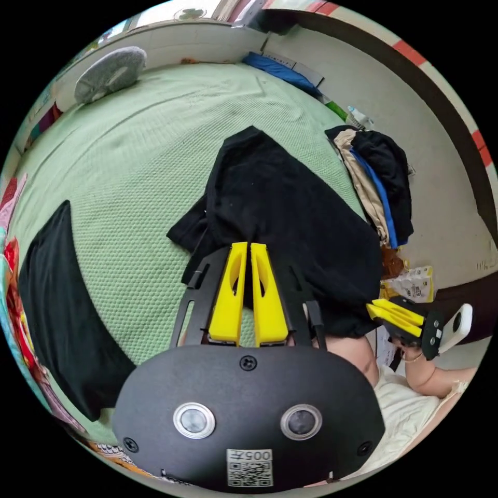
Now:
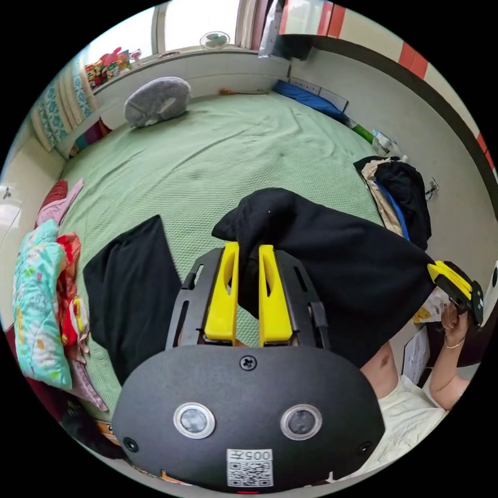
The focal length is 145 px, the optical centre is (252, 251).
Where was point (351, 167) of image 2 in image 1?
[321, 134]
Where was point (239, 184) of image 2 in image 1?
[167, 145]
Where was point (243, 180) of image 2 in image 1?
[173, 141]
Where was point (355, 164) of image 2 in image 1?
[326, 132]
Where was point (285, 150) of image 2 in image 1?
[238, 109]
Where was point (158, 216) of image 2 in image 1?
[66, 202]
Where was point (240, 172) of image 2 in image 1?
[172, 131]
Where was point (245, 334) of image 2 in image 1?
hidden
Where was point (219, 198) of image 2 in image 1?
[136, 166]
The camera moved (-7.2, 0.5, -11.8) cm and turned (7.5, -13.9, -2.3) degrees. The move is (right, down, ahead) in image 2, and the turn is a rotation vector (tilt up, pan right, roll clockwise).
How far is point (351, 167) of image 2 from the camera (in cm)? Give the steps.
In image 1: (321, 134)
Lens distortion: too large to triangulate
Estimated depth ≈ 51.1 cm
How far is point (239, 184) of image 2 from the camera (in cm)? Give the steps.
In image 1: (167, 145)
Lens distortion: too large to triangulate
Estimated depth ≈ 41.6 cm
